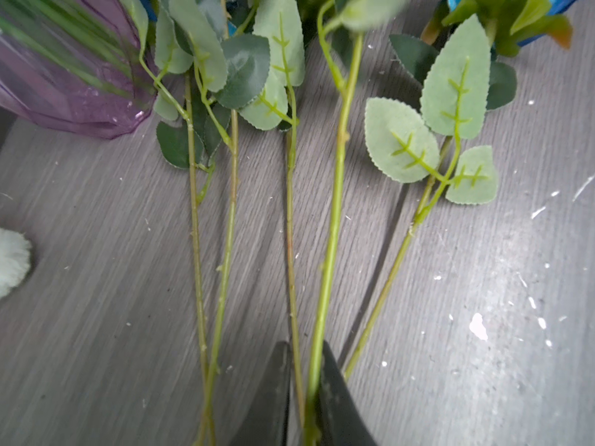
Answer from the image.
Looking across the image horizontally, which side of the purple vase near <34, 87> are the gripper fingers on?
Right

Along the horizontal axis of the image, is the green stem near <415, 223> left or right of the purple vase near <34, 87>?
Right

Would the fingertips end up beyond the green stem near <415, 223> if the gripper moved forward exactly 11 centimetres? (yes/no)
Yes

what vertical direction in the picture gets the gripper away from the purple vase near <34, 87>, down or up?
Down

